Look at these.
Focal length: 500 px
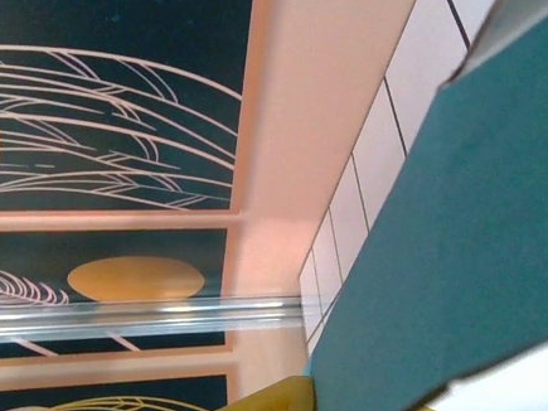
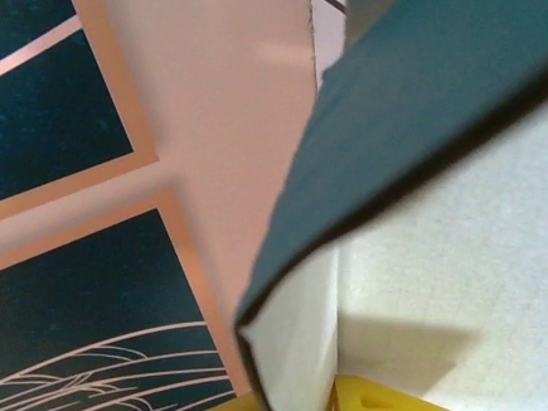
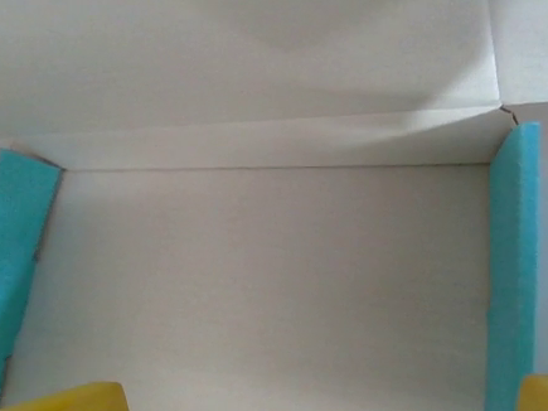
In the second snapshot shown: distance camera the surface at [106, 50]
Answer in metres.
approximately 0.234 m
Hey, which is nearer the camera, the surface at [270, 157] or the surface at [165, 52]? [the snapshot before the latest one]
the surface at [165, 52]
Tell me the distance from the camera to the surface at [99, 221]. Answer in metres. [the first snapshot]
approximately 0.556 m
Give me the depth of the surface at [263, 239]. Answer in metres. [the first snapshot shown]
approximately 0.626 m
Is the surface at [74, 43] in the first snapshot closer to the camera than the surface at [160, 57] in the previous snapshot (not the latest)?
no
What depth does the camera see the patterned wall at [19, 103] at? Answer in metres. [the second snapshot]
approximately 0.233 m
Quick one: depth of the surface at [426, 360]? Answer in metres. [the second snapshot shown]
approximately 0.091 m
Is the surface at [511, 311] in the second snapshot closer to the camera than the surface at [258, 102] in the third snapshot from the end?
yes
